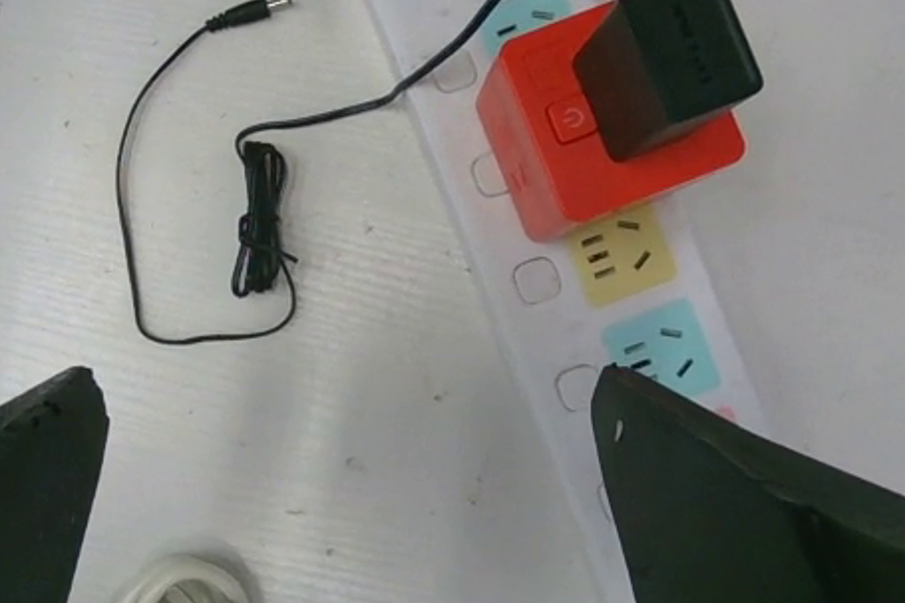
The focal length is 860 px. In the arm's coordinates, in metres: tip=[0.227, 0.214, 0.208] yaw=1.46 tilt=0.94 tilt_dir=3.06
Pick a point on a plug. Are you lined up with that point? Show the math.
Plug: at (663, 64)
Where the gripper would land if lowered vertically: (377, 362)
Gap right in the picture ≈ 0.072 m
Gap up in the picture ≈ 0.074 m
Picture right, in the arm's axes = (cos(yaw), sin(yaw)) = (cos(1.46), sin(1.46)) = (0.111, 0.994)
Picture up, in the arm's axes = (-sin(yaw), cos(yaw)) = (-0.994, 0.111)
Move = gap right × picture right + gap up × picture up = 0.072 × (0.111, 0.994) + 0.074 × (-0.994, 0.111) = (-0.066, 0.080) m
Target = tip + move = (0.227, 0.214) + (-0.066, 0.080) = (0.161, 0.294) m
Distance to move = √((-0.066)² + 0.080²) = 0.104 m
Lined up (within 0.02 m)? 0.104 ≥ 0.02, so no
